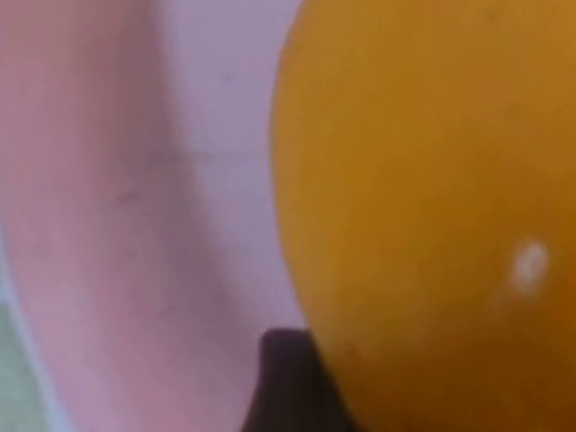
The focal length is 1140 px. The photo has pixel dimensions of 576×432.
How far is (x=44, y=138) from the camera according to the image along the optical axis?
148 mm

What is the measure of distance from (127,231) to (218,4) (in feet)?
0.11

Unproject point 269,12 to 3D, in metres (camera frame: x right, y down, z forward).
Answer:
(-0.003, -0.028, 0.155)

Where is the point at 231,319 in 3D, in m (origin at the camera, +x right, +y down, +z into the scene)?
(-0.008, 0.015, 0.167)

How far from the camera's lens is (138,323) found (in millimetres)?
159

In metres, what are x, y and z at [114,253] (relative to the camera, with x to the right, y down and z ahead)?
(-0.024, 0.005, 0.157)

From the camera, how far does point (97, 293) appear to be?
0.515 feet

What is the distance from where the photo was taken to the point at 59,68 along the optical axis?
0.15 meters

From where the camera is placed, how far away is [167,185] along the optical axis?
16.1cm

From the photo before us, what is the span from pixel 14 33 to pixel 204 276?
46mm

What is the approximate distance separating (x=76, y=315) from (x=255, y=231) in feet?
0.09

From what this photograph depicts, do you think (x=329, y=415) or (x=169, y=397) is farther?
(x=169, y=397)

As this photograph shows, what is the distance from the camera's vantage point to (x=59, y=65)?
0.483 ft

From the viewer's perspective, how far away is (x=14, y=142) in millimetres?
148

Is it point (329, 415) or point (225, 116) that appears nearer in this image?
point (329, 415)

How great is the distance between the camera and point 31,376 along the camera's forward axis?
0.18 metres

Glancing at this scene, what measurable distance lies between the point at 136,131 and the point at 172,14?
0.055 feet

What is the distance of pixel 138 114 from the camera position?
15.7 cm

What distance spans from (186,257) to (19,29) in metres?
0.04
